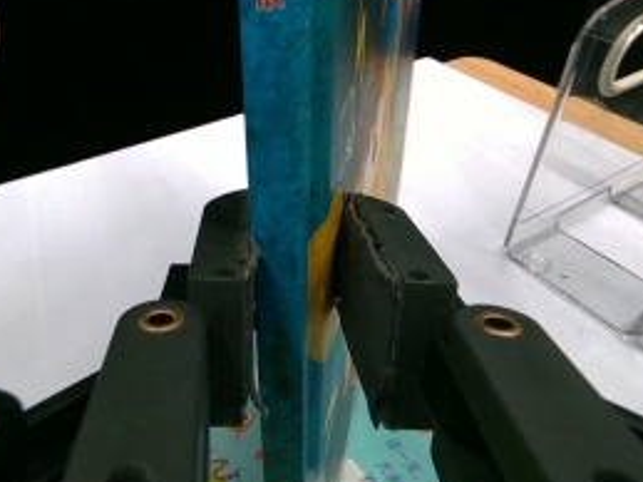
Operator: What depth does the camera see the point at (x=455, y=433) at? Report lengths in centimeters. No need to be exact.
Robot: Its depth is about 7 cm.
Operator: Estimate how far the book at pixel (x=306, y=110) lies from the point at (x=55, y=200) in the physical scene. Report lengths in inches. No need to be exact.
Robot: Looks like 14 in.
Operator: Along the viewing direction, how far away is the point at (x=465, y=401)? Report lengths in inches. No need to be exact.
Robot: Roughly 3 in.
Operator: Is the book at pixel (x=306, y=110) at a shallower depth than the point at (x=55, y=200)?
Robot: Yes.
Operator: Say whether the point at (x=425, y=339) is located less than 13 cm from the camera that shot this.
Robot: Yes.
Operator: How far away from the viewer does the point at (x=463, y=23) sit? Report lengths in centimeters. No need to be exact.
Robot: That's 143 cm.
